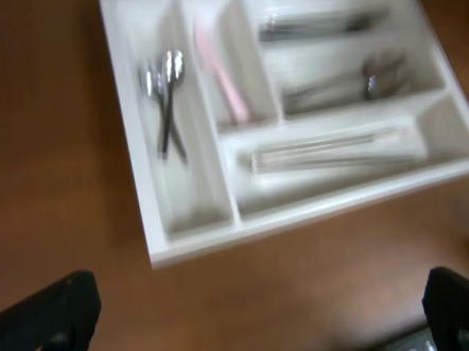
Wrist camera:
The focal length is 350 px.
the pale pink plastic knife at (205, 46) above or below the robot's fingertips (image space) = above
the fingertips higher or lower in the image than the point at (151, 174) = lower
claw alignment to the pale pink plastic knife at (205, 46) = 8 centimeters to the left and 1 centimeter up
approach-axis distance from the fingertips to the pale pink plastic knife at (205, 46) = 42 centimeters
